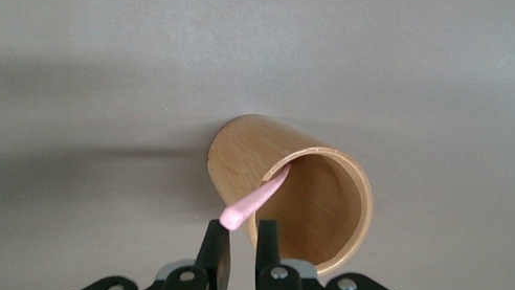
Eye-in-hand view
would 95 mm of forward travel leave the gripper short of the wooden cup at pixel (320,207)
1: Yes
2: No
1
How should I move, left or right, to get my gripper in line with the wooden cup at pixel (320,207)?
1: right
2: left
1
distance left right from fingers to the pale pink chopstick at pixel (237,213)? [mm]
left by 3 mm
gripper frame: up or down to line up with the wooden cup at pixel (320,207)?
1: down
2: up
1
